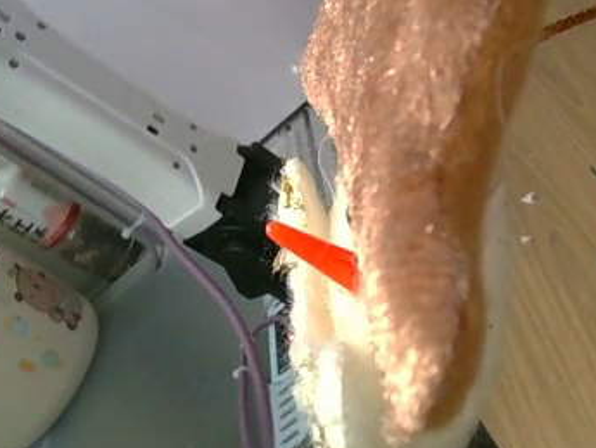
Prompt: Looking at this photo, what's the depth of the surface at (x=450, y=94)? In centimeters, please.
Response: The depth is 6.6 centimeters.

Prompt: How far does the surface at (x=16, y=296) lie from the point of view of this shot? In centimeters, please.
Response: It's about 77.7 centimeters away.

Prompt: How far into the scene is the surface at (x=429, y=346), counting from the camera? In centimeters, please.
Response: Its depth is about 6.2 centimeters.

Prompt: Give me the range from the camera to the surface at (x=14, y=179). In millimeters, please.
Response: The surface at (x=14, y=179) sits about 836 millimeters away.

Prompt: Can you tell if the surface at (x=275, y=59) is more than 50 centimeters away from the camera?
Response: Yes

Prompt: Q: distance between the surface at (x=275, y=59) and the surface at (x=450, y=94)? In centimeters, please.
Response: That's roughly 73.3 centimeters.

